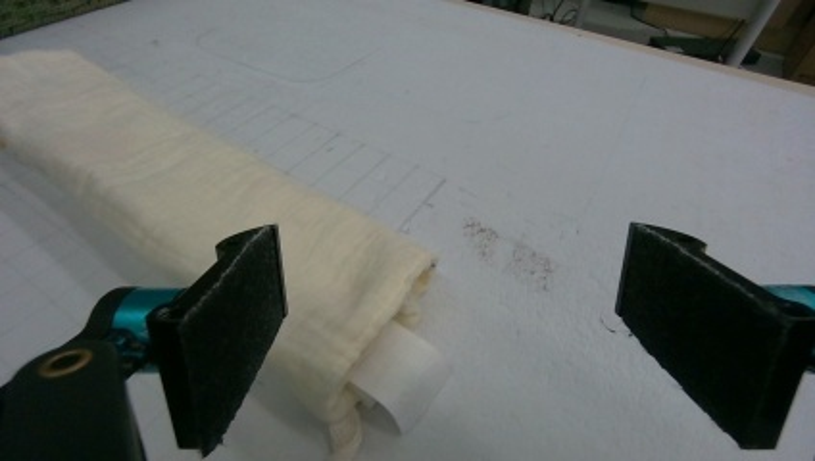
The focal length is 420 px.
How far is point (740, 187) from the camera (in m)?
0.245
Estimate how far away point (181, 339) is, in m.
0.061
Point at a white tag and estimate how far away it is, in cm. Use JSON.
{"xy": [400, 377], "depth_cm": 14.8}
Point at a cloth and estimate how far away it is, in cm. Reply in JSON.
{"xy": [162, 181], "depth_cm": 19.1}
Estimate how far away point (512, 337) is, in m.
0.172
